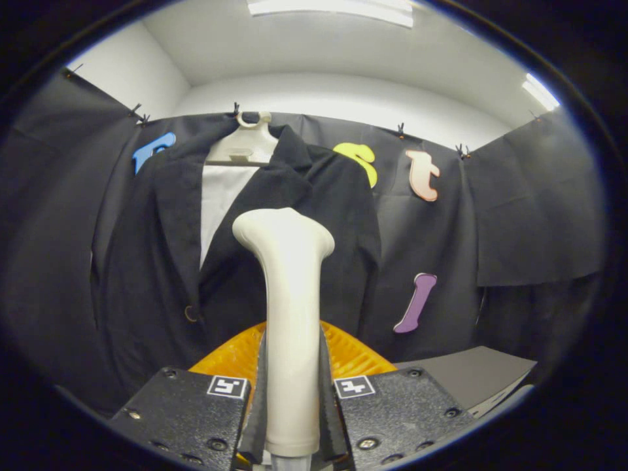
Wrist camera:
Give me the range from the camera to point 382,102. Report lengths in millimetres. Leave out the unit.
1203
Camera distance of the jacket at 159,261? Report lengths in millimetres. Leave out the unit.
212
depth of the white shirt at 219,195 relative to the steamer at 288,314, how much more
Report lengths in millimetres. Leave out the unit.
140
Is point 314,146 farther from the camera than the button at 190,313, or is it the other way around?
point 314,146
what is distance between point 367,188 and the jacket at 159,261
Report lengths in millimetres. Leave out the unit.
314
